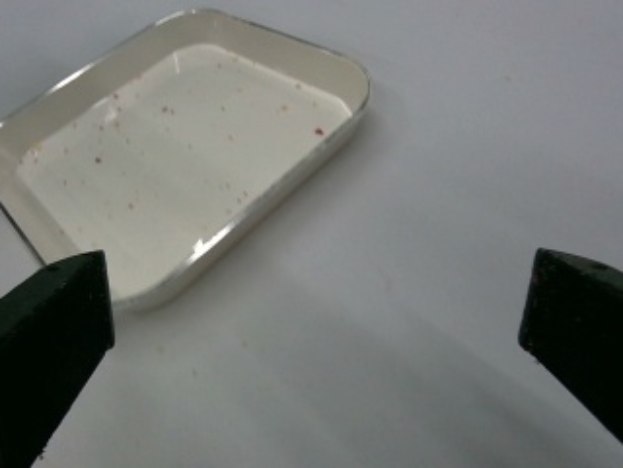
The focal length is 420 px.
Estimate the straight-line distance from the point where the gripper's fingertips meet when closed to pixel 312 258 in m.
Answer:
0.041

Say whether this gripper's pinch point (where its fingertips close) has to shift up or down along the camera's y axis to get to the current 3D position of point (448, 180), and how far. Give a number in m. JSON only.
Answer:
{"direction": "up", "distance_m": 0.027}

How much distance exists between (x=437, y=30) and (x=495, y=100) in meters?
0.061

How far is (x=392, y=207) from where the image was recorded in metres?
0.162

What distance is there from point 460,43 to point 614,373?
0.184 m

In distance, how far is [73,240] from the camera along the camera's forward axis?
0.558 feet

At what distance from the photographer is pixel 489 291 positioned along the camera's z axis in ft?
0.454

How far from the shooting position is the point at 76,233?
0.173 m

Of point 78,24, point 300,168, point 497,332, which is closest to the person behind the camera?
point 497,332

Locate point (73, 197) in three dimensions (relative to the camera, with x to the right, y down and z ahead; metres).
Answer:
(-0.109, -0.017, 0.185)

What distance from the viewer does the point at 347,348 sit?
13.3 cm

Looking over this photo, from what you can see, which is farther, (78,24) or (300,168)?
(78,24)

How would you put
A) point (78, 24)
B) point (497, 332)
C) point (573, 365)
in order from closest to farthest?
point (573, 365)
point (497, 332)
point (78, 24)

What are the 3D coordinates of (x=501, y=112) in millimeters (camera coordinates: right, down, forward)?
(79, -51, 183)

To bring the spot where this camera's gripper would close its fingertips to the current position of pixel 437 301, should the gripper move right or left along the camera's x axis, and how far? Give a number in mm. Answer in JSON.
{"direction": "right", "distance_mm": 41}

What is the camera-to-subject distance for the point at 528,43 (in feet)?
0.675

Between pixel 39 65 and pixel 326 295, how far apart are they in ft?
0.862

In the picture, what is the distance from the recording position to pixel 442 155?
174 mm

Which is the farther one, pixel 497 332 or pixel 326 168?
pixel 326 168

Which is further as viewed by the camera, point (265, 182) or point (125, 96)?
point (125, 96)

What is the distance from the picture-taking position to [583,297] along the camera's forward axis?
0.251 feet

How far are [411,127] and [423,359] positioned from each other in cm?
10.1

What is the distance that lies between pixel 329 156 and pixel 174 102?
3.79 inches

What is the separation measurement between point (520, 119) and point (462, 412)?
4.76 inches

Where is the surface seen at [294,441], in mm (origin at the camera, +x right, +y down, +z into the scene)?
(-5, 59, 119)

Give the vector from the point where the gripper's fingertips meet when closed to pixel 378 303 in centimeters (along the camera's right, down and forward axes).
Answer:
(2.2, 1.6, 2.8)

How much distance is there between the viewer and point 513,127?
0.177 m
